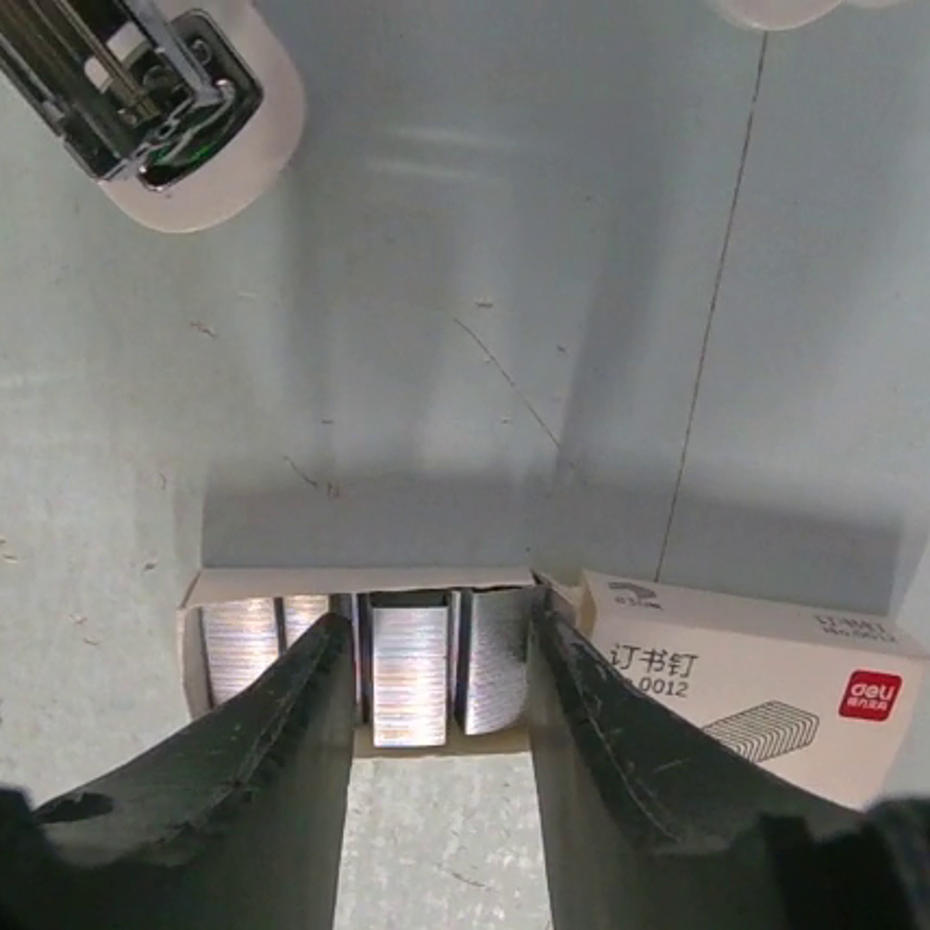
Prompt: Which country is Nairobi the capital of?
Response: Nairobi is the capital of Kenya.

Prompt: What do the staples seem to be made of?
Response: Shiny metal

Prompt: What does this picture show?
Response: It shows a gripper above an open box of staples on a scuffed grey surface.

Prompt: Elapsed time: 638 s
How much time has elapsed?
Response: The elapsed time is 638 seconds.

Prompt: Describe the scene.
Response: Two dark gripper fingers reach over an open box holding strips of staples on a worn, pale grey surface. To the right is a white panel printed with Chinese text, a drawing of staples and a red deli logo. Part of a white object with a metal mechanism, possibly a stapler, shows at the top left.

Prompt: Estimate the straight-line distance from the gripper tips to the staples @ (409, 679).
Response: 8 millimeters

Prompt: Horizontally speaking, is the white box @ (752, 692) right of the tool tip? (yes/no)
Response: yes

